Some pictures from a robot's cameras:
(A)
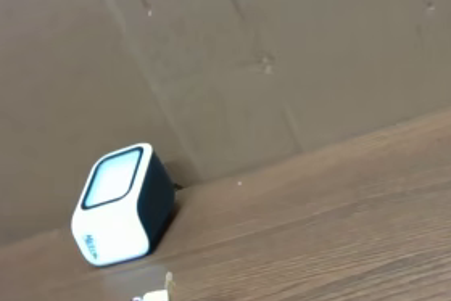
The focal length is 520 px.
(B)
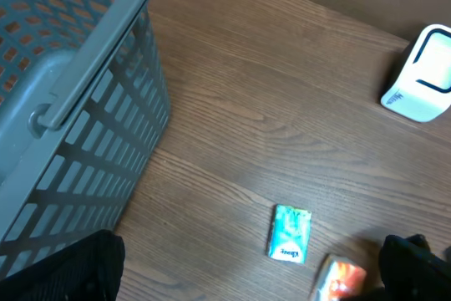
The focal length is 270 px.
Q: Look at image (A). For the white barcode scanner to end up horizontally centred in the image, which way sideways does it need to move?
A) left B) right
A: B)
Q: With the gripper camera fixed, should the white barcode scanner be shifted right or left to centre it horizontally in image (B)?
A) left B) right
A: A)
